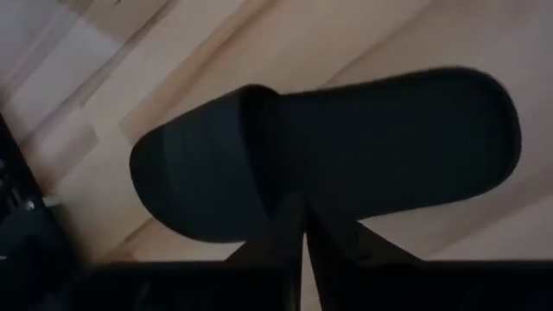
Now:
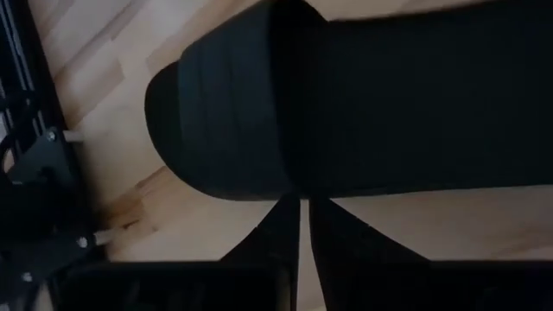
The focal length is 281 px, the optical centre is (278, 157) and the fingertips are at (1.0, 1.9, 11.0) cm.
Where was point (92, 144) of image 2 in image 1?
[71, 206]
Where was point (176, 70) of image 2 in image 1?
[161, 137]
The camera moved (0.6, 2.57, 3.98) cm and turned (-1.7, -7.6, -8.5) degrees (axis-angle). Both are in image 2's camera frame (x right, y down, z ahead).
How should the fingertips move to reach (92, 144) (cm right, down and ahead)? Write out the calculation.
In image 1: (71, 206)
Lens distortion: small
Corrected for the turn = (71, 206) rotated by (1.7, 7.6, 8.5) degrees = (120, 168)
Shift in x = 120 − 92 = 28 px
Pixels from centre = 120 − 278 = -158 px
Depth = (focal length × move right − pixels from centre × move ahead) / shift = (281 × 0.6 − (-158) × 3.98) / 28 = (168.6 − (-628.84)) / 28 = 797.44 / 28 = 28.5 cm
Right of the camera ≈ -19.1 cm
Down from the camera ≈ -1.3 cm
From the fingertips = (right, down, depth) − fingertips = (-19.1, -1.3, 28.5) − (1.0, 1.9, 11.0) = (-20.1, -3.2, 17.5) cm
Between the fingers? no
